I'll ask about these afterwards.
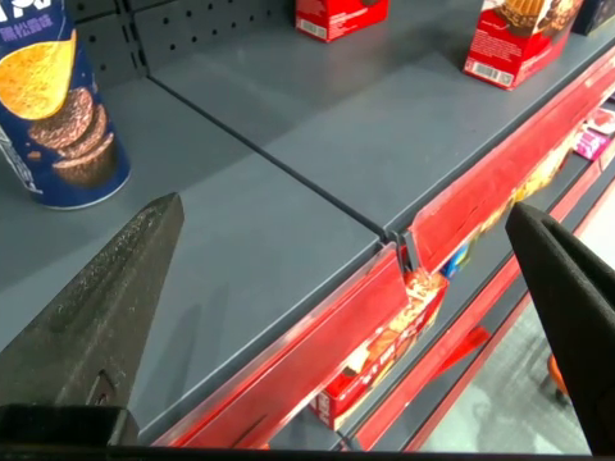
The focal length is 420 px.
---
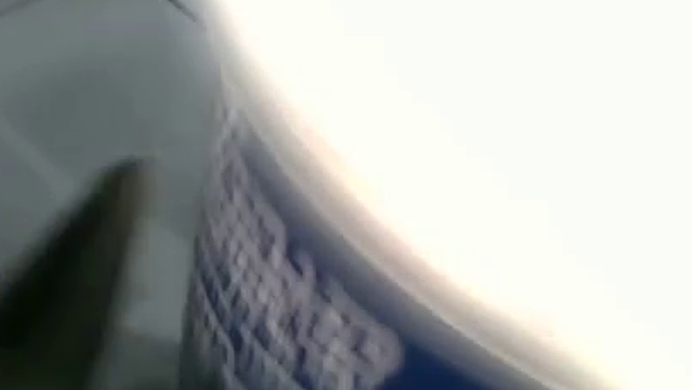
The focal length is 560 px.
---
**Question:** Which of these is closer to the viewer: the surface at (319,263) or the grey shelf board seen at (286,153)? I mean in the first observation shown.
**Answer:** the surface at (319,263)

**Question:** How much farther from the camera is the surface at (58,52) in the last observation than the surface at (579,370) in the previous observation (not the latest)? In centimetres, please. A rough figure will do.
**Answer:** 17 centimetres

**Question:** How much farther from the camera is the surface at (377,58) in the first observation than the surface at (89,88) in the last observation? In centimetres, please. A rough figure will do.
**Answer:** 13 centimetres

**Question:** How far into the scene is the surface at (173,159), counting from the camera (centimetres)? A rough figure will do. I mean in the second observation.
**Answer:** 26 centimetres

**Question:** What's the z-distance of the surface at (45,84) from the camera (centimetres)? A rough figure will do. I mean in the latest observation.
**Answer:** 25 centimetres

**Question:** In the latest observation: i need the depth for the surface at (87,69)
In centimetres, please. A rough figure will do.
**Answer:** 26 centimetres

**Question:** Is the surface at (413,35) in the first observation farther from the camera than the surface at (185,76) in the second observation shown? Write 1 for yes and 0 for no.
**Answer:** 1

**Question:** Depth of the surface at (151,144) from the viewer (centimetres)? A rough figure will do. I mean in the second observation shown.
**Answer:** 25 centimetres

